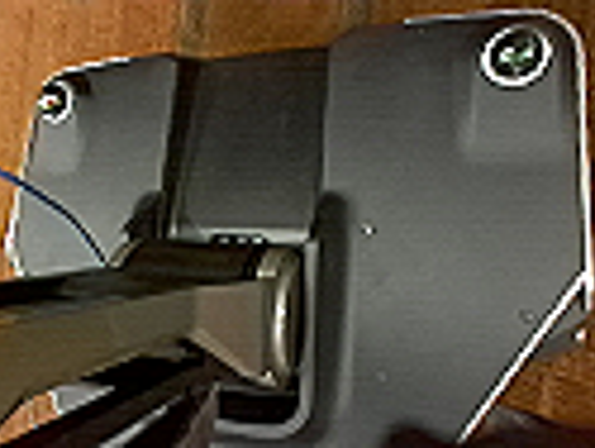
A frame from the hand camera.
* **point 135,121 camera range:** 52.4 centimetres.
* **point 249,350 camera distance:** 31.5 centimetres.
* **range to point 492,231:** 38.6 centimetres.
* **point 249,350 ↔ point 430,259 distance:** 18.2 centimetres.
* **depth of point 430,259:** 39.0 centimetres.
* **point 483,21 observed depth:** 41.1 centimetres.
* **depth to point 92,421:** 18.6 centimetres.
